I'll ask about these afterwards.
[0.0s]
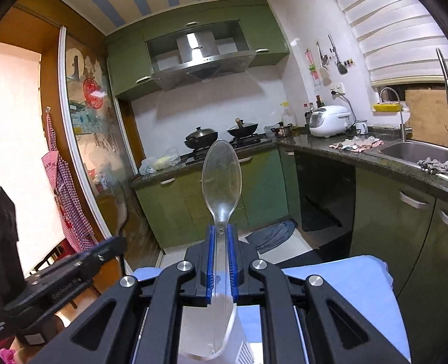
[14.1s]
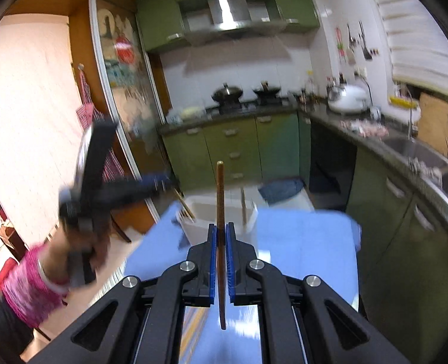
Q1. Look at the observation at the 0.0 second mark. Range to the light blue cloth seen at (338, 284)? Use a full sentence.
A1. The photo places the light blue cloth seen at (338, 284) at a depth of 0.8 ft.

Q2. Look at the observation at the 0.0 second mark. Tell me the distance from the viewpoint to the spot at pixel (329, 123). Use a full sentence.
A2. The camera sees the spot at pixel (329, 123) at a depth of 3.4 ft.

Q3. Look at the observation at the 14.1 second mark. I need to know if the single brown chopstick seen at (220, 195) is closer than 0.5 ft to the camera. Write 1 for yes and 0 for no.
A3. 1

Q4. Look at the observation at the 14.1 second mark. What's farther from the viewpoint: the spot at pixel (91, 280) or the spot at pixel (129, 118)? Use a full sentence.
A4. Of the spot at pixel (91, 280) and the spot at pixel (129, 118), the more distant from the viewpoint is the spot at pixel (129, 118).

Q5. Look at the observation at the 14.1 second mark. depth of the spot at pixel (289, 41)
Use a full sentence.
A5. The spot at pixel (289, 41) has a depth from the camera of 5.0 ft.

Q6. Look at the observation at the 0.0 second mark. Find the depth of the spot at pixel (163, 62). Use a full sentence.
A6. The depth of the spot at pixel (163, 62) is 5.4 ft.

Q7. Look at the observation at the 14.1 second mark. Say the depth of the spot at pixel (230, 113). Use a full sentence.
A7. Looking through the camera, the spot at pixel (230, 113) is about 5.1 ft away.

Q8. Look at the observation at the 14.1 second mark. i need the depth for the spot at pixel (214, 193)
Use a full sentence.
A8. Looking through the camera, the spot at pixel (214, 193) is about 6.5 ft away.

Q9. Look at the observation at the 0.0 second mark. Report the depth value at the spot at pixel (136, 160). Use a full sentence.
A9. Seen from the camera, the spot at pixel (136, 160) lies at a depth of 5.5 ft.

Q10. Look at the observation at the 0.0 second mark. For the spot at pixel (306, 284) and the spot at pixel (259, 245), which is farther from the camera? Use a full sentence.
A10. Measured from the camera, the farther of the spot at pixel (306, 284) and the spot at pixel (259, 245) is the spot at pixel (259, 245).

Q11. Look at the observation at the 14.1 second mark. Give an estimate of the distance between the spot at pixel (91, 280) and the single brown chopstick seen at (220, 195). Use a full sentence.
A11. From the spot at pixel (91, 280) to the single brown chopstick seen at (220, 195) it is 0.7 ft.

